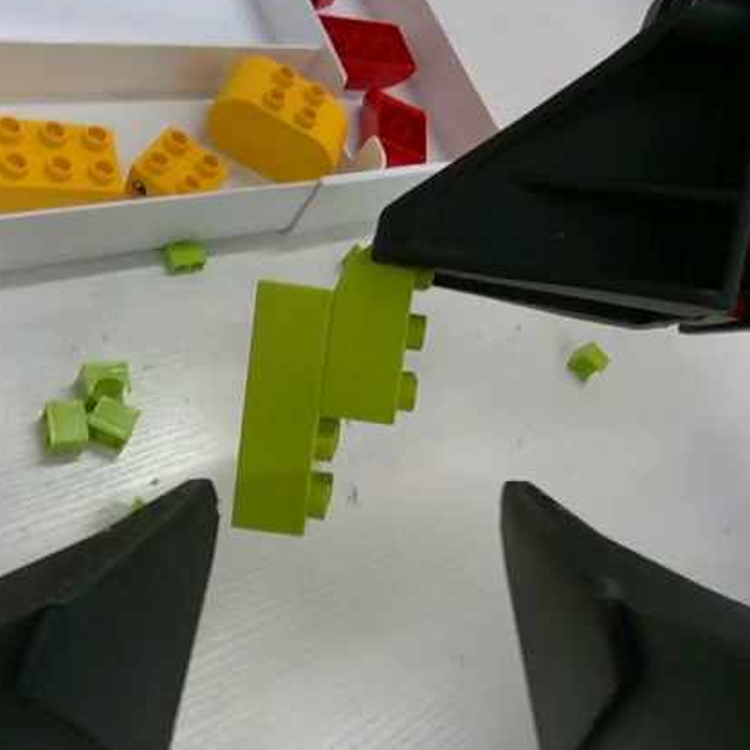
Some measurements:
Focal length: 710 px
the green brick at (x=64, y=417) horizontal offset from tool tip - left by 11.2 centimeters
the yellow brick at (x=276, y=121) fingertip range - 23.0 centimeters
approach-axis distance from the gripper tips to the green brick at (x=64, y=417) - 7.8 centimeters
